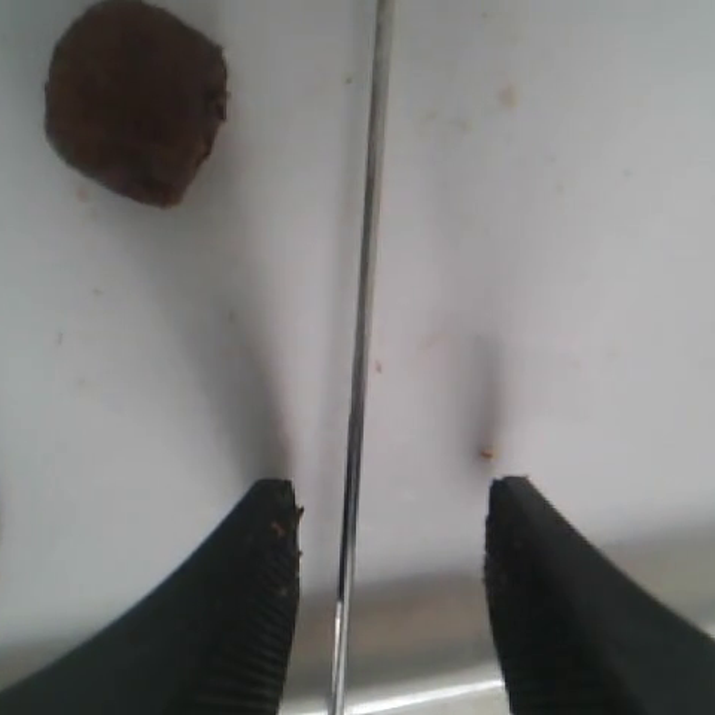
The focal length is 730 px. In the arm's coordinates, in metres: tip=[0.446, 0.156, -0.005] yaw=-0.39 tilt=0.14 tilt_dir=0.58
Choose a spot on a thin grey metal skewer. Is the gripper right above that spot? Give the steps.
Thin grey metal skewer: pixel (350, 499)
Spot straight below the gripper: (387, 494)
Offset right in the image ≈ -0.007 m
Offset up in the image ≈ 0.000 m
Image right, in the arm's axes = (cos(yaw), sin(yaw)) = (cos(-0.39), sin(-0.39)) = (0.925, -0.380)
Image up, in the arm's axes = (-sin(yaw), cos(yaw)) = (0.380, 0.925)
Move = offset right * image right + offset up * image up = -0.007 * (0.925, -0.380) + 0.000 * (0.380, 0.925) = (-0.006, 0.003) m
Goal = tip + move = (0.446, 0.156) + (-0.006, 0.003) = (0.440, 0.159) m
Distance to move = sqrt((-0.006)^2 + 0.003^2) = 0.007 m
Lined up (within 0.02 m)? 0.007 < 0.02, so yes
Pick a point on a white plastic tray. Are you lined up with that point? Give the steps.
White plastic tray: pixel (621, 291)
Spot straight below the gripper: (387, 494)
Offset right in the image ≈ 0.041 m
Offset up in the image ≈ 0.037 m
Image right, in the arm's axes = (cos(yaw), sin(yaw)) = (cos(-0.39), sin(-0.39)) = (0.925, -0.380)
Image up, in the arm's axes = (-sin(yaw), cos(yaw)) = (0.380, 0.925)
Move = offset right * image right + offset up * image up = 0.041 * (0.925, -0.380) + 0.037 * (0.380, 0.925) = (0.052, 0.019) m
Goal = tip + move = (0.446, 0.156) + (0.052, 0.019) = (0.498, 0.175) m
Distance to move = sqrt(0.052^2 + 0.019^2) = 0.055 m
Lined up (within 0.02 m)? 0.055 >= 0.02, so no
